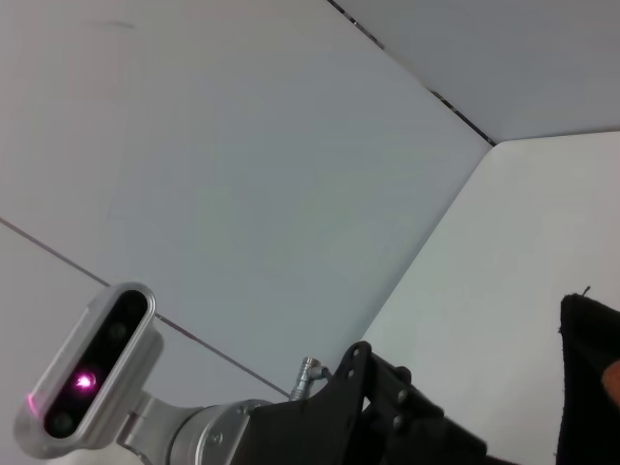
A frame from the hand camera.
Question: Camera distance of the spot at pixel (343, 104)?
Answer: approx. 76 centimeters

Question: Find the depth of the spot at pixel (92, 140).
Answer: approx. 68 centimeters

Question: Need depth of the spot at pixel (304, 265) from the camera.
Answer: approx. 77 centimeters

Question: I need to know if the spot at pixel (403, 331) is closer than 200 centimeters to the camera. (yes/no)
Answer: yes

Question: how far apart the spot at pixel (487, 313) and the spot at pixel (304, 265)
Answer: approx. 25 centimeters

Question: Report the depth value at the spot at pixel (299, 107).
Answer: approx. 74 centimeters

